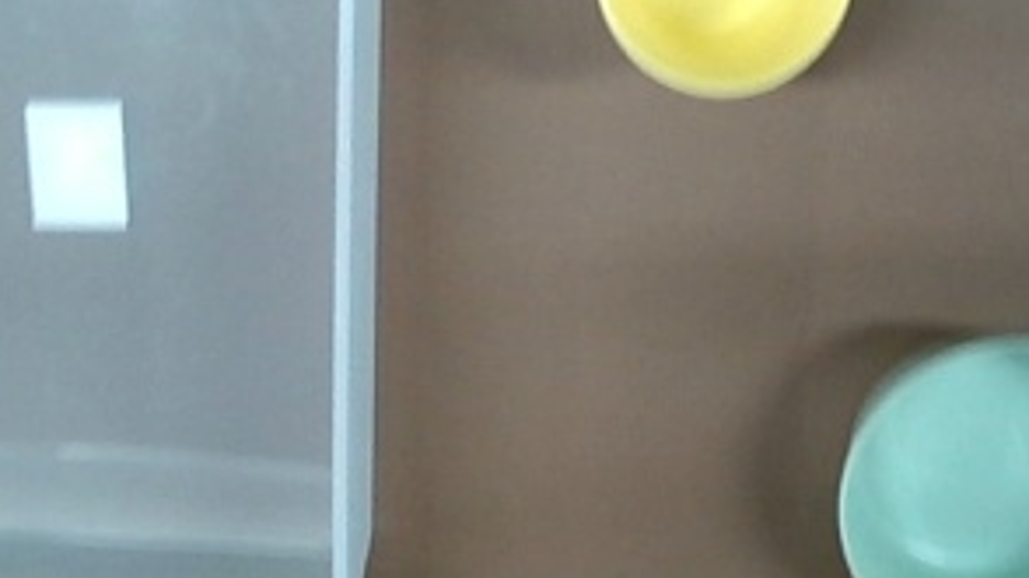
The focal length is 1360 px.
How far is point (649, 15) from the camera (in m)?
0.48
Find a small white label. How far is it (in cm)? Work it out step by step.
Pixel: (75, 138)
Edge pixels: (77, 99), (77, 229)
Span in the image = 229 - 99 = 130 px
Actual span ~ 4.8 cm
Distance from the camera = focal length * actual span / span in the image = 1360 * 4.8 / 130 = 50.2 cm
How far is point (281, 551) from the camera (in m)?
0.53
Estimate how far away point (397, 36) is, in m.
0.49
